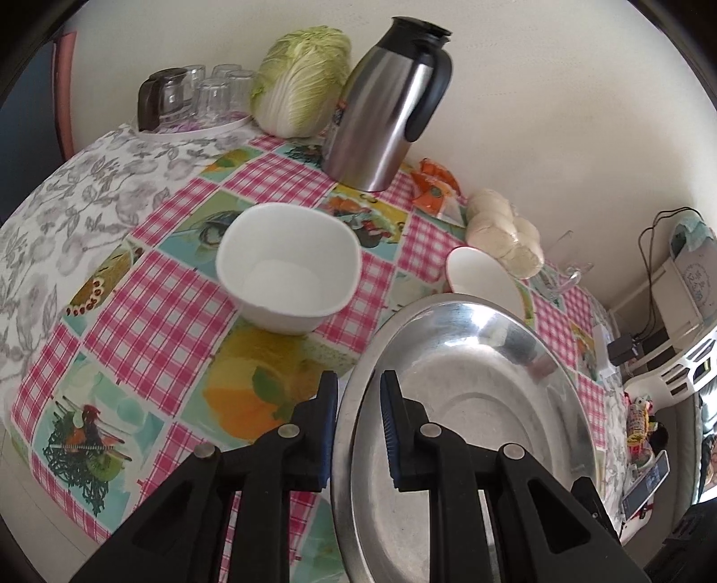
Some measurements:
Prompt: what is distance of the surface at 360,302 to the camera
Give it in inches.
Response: The depth is 11.0 inches.

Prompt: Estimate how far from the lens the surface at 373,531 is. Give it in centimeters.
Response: I'd say 10.0 centimeters.

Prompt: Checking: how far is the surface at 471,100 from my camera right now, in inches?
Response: Around 14.8 inches.

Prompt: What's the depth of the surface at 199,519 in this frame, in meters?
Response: 0.041 meters.

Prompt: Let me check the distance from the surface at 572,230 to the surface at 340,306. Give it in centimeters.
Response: I get 63.6 centimeters.

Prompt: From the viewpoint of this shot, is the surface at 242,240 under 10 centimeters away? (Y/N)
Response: N

